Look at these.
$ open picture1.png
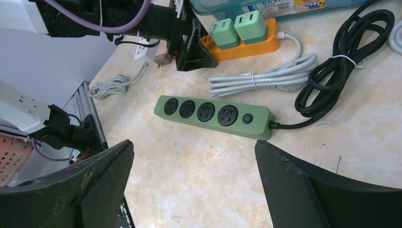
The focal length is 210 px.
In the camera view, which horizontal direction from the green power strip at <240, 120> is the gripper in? left
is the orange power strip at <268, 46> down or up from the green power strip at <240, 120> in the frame up
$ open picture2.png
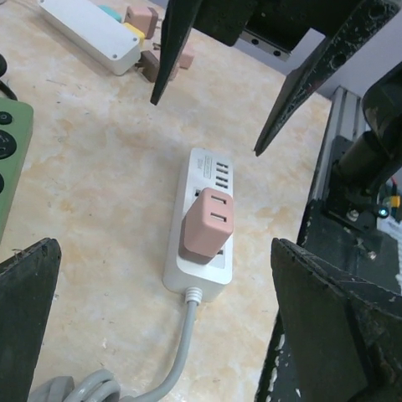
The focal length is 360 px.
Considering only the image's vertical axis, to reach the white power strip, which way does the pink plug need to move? up
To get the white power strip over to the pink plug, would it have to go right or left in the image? right
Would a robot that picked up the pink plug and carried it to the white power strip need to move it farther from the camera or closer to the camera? farther
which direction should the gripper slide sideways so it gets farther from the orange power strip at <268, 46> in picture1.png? left
